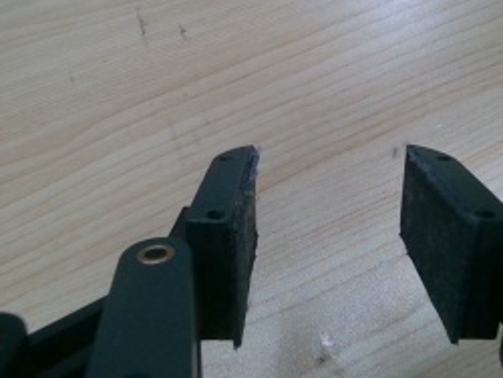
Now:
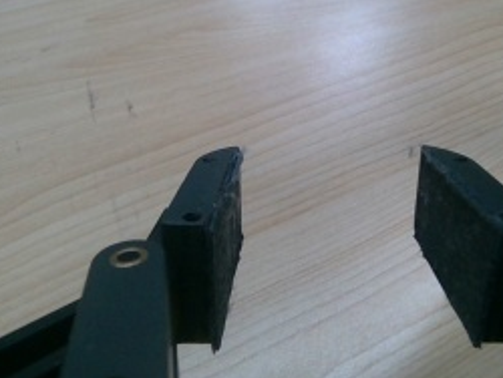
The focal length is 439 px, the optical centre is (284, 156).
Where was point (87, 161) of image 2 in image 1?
[142, 89]
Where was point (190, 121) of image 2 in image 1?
[247, 43]
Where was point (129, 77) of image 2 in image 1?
[180, 0]
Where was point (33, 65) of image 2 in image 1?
out of view
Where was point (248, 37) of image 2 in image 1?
out of view
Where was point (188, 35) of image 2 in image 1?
out of view
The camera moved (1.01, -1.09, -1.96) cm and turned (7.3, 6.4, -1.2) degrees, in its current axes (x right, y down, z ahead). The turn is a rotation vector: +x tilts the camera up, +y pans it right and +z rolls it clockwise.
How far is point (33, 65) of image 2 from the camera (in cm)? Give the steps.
In image 1: out of view, so can't triangulate
Estimated depth ~ 29.4 cm
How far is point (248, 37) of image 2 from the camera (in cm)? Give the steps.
In image 1: out of view, so can't triangulate
Estimated depth ~ 31.0 cm
